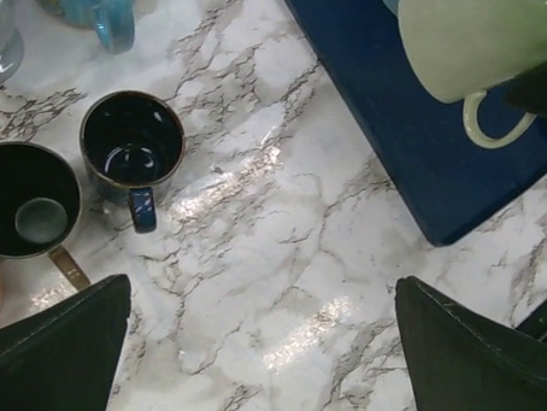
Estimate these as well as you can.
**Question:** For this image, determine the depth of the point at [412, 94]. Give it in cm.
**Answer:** Approx. 46 centimeters.

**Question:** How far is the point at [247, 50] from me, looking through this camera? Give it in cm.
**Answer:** Approx. 42 centimeters.

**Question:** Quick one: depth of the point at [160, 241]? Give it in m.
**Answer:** Approx. 0.37 meters.

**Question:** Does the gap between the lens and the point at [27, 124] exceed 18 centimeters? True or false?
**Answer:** True.

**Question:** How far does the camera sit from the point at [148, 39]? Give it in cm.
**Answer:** Approx. 40 centimeters.

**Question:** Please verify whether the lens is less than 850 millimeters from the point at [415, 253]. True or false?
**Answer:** True.

